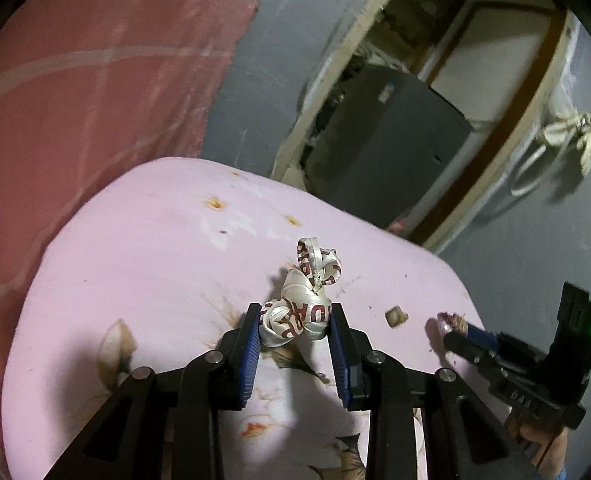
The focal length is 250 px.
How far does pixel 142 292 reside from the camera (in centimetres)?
10.2

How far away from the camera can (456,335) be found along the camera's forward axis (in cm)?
16.6

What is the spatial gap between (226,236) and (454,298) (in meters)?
0.284

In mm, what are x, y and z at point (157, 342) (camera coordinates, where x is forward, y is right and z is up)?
(88, -61, -45)

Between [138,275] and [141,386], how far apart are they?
0.069 metres

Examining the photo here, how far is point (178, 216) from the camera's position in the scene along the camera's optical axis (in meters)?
0.148

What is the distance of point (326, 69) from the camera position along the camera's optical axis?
0.471 metres

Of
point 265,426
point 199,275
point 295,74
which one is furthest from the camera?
point 295,74

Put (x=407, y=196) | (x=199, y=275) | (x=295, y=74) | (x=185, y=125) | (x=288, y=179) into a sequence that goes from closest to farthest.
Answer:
(x=199, y=275) → (x=185, y=125) → (x=295, y=74) → (x=407, y=196) → (x=288, y=179)

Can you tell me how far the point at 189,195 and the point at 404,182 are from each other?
1164 mm

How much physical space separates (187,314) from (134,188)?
0.361ft

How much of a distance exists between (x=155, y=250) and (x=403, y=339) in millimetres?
193

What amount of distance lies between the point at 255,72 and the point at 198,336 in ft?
1.831

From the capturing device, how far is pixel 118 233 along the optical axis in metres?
0.118

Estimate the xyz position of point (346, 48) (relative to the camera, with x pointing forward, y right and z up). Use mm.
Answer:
(436, 120, 451)

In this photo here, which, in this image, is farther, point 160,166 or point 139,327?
point 160,166

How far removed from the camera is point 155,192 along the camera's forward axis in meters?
0.155

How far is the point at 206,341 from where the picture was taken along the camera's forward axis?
10.1 cm

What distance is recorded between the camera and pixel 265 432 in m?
0.081

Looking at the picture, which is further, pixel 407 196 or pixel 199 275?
pixel 407 196

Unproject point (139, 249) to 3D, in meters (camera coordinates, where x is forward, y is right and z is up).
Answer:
(0.118, -0.088, -0.005)

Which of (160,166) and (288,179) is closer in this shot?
(160,166)

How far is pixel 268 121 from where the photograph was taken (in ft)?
1.800
